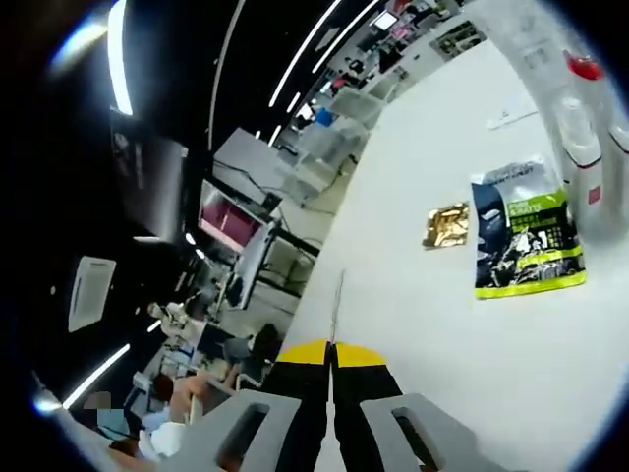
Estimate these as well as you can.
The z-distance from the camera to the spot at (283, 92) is 404.3cm.
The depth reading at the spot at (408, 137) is 43.9cm.
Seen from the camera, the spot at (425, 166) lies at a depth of 32.7cm.
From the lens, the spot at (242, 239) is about 69.1cm away.
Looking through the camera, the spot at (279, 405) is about 4.9cm away.
